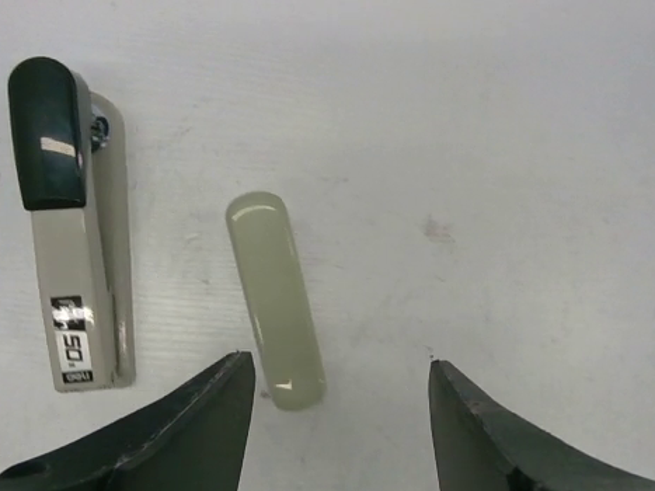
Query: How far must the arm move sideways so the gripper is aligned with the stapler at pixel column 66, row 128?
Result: left by 0.119 m
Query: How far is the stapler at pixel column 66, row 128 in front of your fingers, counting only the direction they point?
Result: 0.120 m
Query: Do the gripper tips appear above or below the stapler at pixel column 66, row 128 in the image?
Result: below
